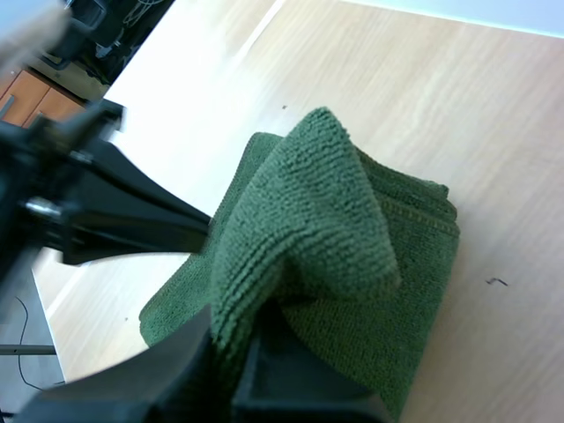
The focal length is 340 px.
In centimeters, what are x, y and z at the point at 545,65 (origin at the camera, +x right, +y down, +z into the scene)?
(15.7, -9.1, 20.6)

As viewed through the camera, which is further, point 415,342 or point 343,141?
point 415,342

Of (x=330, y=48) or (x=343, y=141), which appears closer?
(x=343, y=141)

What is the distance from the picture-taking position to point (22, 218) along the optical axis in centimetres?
15.7

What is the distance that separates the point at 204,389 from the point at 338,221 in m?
0.06

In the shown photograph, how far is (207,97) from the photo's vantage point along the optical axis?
1.221 feet

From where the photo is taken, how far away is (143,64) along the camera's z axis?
1.567 feet

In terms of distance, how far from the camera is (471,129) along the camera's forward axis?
0.22 meters

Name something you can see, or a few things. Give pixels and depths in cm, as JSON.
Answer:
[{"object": "pinched towel", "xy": [326, 228], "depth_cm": 9.9}]

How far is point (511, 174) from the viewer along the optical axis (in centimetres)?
19.5

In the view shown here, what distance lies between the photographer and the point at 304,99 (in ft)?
0.98

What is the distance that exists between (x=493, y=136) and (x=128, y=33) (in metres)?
2.23

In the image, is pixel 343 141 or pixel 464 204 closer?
pixel 343 141

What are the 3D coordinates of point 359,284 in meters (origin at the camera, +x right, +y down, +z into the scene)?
(0.021, 0.021, 0.101)

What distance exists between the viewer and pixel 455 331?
18.3 cm

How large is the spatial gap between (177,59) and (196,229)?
13.22 inches

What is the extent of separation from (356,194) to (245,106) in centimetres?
25.7

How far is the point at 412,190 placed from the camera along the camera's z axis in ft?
0.52
